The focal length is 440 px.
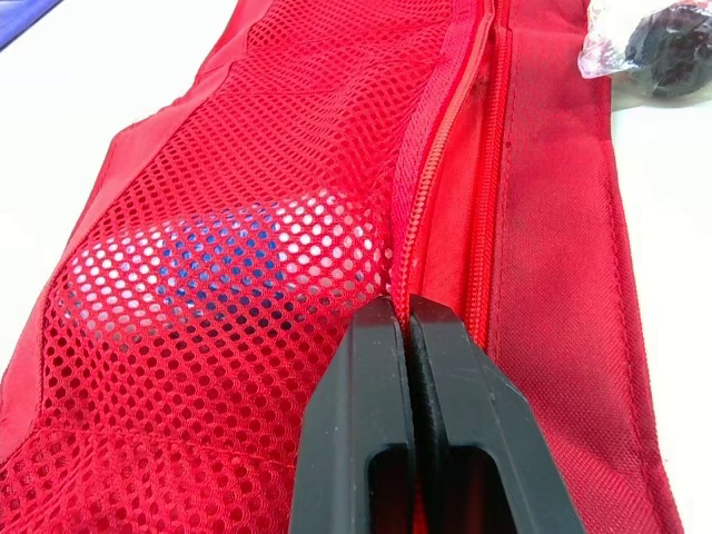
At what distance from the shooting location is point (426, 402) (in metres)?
0.064

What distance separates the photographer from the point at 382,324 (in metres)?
0.078

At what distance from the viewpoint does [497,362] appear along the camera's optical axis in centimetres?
10.1

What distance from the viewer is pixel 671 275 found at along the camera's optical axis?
0.100 meters

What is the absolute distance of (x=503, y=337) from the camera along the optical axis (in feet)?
0.338

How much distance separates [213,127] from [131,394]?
0.093 m

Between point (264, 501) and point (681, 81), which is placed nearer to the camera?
point (264, 501)

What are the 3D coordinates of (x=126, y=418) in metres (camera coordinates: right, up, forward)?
(-0.054, -0.035, 0.101)

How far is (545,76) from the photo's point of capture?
14.0 cm

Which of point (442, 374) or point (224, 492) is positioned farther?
point (224, 492)

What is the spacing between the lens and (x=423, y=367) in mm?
68

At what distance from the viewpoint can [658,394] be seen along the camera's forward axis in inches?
3.46

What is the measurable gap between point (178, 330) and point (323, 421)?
64 millimetres

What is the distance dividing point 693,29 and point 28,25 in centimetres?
42.9

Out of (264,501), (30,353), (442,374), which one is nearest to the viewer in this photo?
(442,374)

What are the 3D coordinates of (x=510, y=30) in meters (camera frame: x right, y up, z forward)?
(0.053, 0.081, 0.148)

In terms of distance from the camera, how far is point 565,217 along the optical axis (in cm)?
11.4

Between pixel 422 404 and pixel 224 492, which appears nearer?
pixel 422 404

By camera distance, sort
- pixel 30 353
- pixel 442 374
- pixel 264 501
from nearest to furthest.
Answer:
1. pixel 442 374
2. pixel 264 501
3. pixel 30 353

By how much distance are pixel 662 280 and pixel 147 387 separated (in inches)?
4.86

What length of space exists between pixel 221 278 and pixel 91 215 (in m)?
0.065

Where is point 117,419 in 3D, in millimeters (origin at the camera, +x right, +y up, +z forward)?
(-56, -36, 102)

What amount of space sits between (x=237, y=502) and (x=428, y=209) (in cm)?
7.7
